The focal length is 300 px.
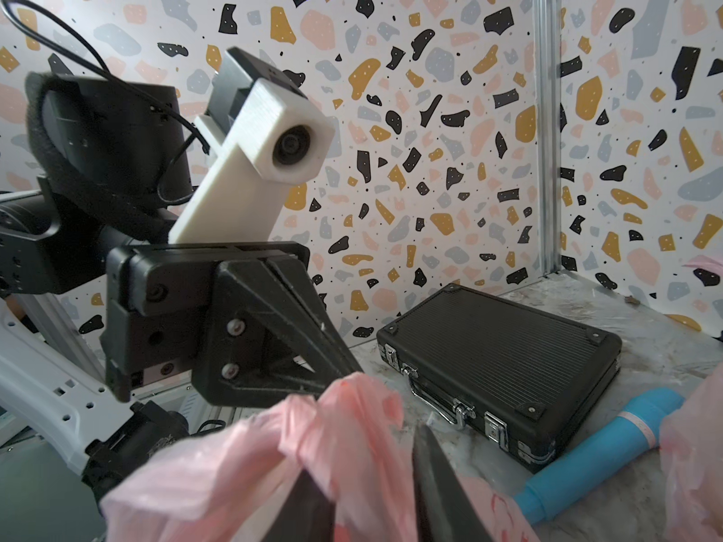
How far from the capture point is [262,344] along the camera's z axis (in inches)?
5.78

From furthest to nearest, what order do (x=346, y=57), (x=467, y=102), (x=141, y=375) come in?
1. (x=467, y=102)
2. (x=346, y=57)
3. (x=141, y=375)

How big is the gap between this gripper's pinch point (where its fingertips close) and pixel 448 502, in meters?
0.034

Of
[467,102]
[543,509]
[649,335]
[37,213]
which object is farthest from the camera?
[467,102]

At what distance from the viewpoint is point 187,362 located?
0.145 m

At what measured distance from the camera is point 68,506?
0.467 metres

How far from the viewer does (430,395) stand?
0.442 metres

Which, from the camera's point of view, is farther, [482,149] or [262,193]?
[482,149]

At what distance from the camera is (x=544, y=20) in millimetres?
544

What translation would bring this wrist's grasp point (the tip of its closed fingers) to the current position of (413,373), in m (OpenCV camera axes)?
(0.075, 0.096, 0.365)

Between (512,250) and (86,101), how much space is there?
746 millimetres

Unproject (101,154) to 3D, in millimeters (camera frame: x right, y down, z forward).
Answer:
(-132, -56, 162)

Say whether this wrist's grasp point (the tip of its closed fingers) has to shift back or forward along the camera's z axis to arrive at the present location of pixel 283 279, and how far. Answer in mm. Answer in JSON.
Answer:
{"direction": "forward", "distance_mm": 42}

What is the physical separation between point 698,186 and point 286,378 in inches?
23.39

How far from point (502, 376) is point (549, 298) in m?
0.293

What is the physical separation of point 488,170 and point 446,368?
0.429 meters

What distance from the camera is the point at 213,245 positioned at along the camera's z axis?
14.2cm

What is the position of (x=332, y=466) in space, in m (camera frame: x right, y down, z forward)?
(-0.007, 0.043, 0.073)

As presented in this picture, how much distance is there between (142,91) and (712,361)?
65.6 centimetres

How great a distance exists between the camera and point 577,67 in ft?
1.744

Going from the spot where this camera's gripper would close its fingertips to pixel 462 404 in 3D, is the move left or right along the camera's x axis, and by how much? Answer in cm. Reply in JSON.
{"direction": "right", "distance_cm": 12.4}

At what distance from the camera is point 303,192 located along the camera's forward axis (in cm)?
60.9

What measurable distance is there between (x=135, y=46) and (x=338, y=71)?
32.4cm

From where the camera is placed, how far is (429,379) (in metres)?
0.435

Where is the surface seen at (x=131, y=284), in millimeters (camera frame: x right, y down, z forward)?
(-88, 5, 122)

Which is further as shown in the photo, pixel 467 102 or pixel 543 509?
pixel 467 102

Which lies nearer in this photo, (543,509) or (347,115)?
(543,509)
